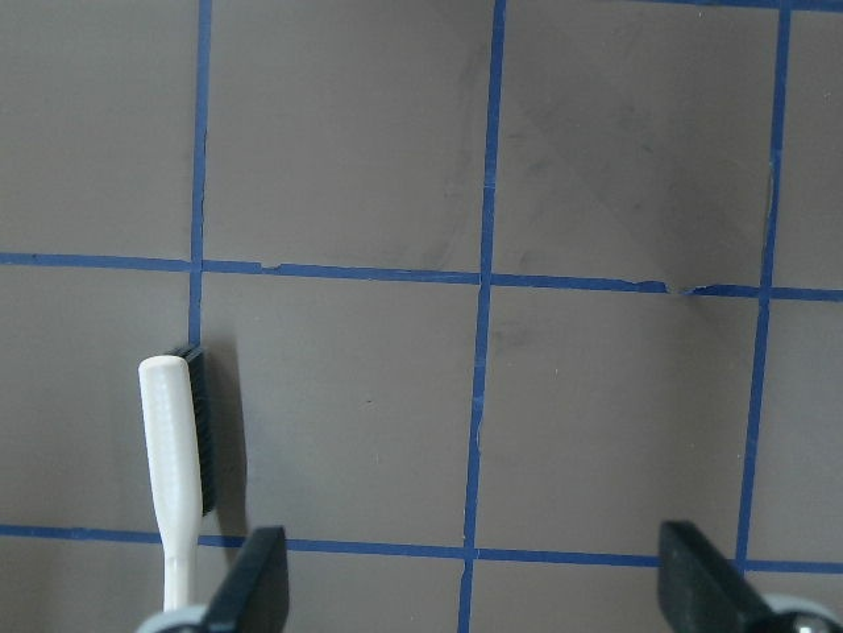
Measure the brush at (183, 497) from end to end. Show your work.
Physical size ≈ 18.9 cm
Edges: (170, 354), (193, 592)
Size in the image = √((193 - 170)² + (592 - 354)²) = 239 px
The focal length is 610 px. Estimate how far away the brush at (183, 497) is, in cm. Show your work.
Depth = focal length · physical size / size in the image = 610 · 18.9 / 239 = 48.2 cm
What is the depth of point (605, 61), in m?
0.501
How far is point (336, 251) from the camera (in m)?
0.513
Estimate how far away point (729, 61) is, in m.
0.501
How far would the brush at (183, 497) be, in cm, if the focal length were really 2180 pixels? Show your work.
Depth = focal length · physical size / size in the image = 2180 · 18.9 / 239 = 172.4 cm
